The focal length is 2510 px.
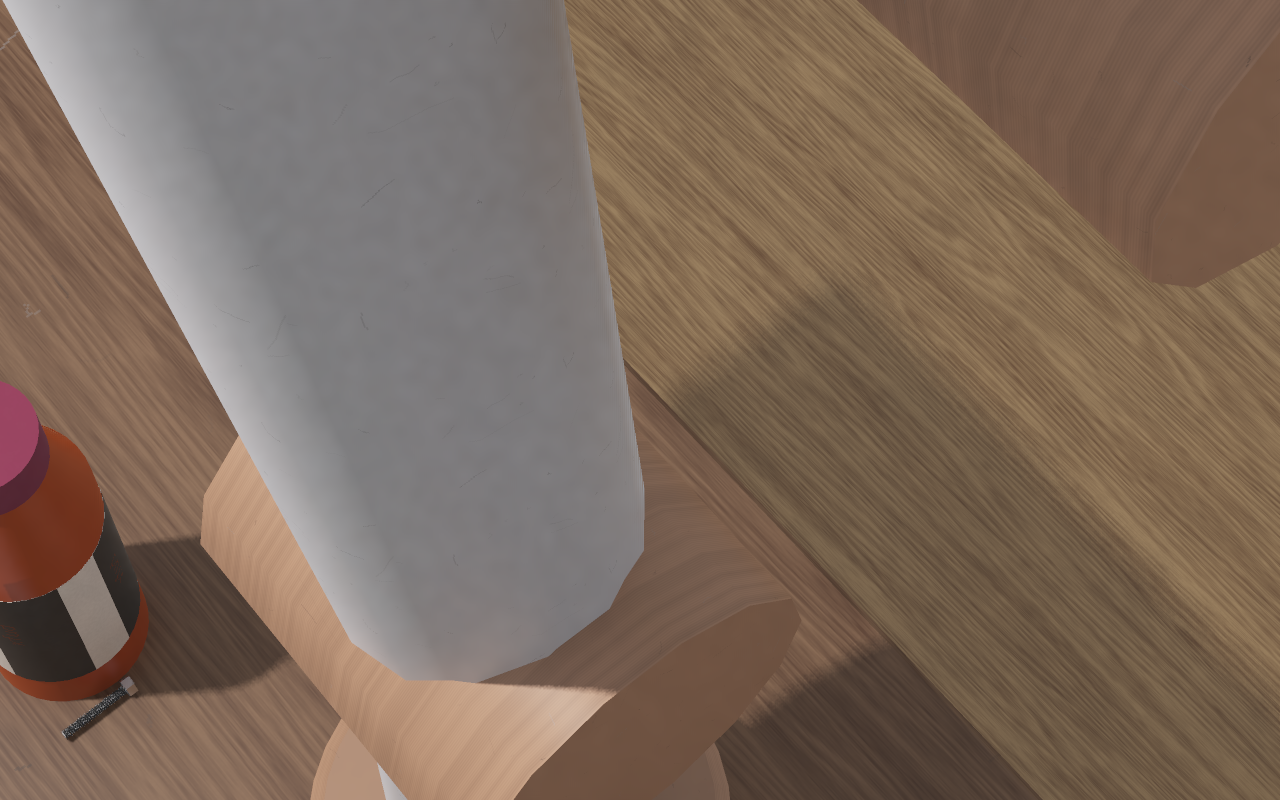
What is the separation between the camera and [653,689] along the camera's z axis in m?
0.454

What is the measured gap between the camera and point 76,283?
2.399 feet

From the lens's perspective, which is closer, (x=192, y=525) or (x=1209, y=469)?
(x=192, y=525)

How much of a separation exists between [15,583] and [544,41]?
0.350 m

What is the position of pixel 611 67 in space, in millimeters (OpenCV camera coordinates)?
(-21, -244, 1847)

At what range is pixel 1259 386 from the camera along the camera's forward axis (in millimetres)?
1735

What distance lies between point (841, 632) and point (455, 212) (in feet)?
1.330

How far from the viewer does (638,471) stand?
448mm

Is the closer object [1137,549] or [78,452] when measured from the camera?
[78,452]

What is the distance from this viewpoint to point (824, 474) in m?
1.700

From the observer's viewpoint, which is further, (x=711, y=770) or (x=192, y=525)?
(x=192, y=525)

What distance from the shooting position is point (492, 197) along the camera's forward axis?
0.300 m

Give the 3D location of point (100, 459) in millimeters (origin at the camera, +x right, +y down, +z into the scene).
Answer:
(-152, 17, 706)

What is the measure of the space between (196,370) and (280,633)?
248mm

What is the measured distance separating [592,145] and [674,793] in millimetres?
1222

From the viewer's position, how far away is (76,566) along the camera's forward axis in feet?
2.008

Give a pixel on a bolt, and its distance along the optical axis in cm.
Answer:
(104, 703), 66.9 cm

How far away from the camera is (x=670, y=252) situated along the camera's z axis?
177.7 centimetres
